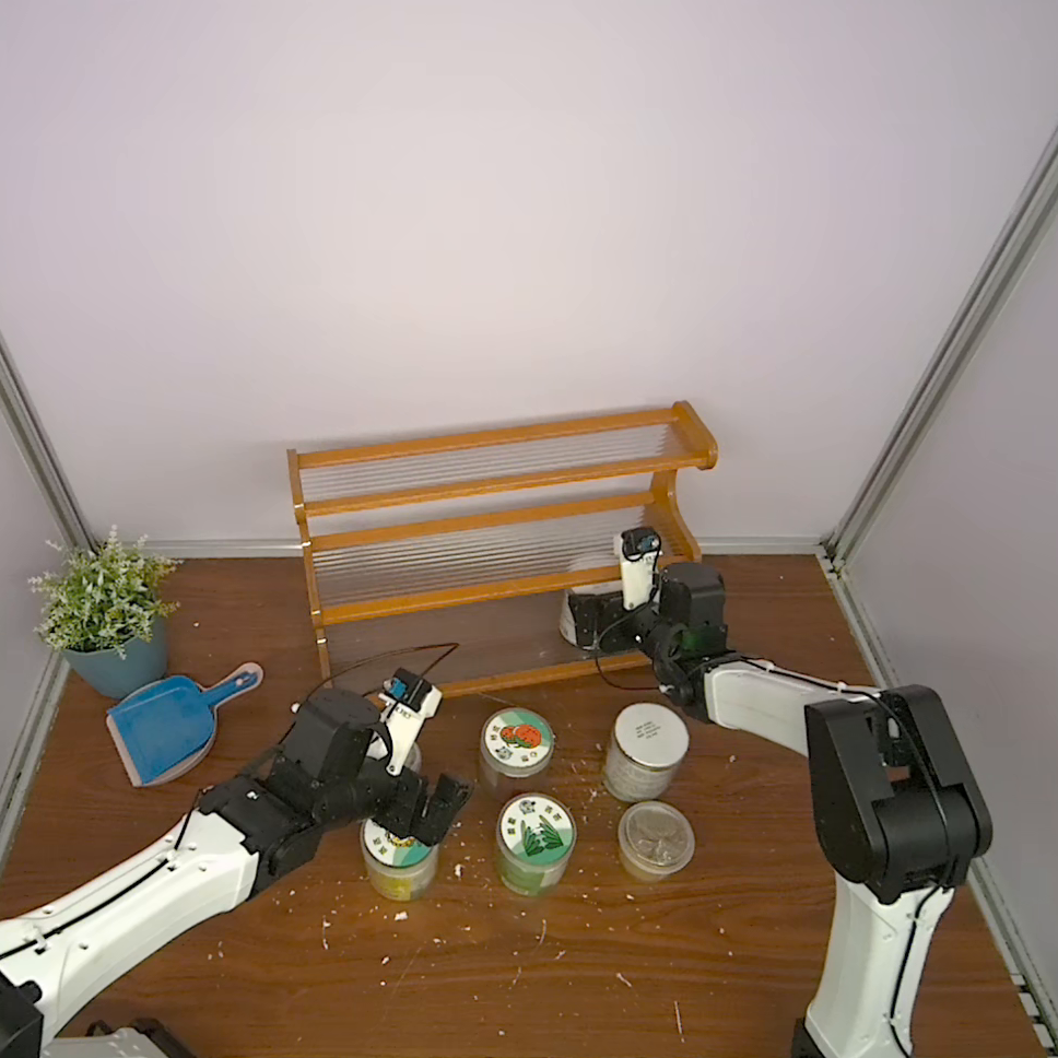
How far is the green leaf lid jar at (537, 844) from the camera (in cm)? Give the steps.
True size ≈ 11.2 cm
Edge pixels: (537, 792), (537, 896)
Size in the image = 896 - 792 = 104 px
Focal length ≈ 790 px
Depth = focal length × true size / size in the image = 790 × 11.2 / 104 = 85.1 cm
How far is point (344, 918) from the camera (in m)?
0.876
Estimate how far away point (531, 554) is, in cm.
101.3
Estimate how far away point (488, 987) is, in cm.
82.8
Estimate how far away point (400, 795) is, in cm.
73.3
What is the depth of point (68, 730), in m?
1.046
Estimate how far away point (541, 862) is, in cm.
83.4
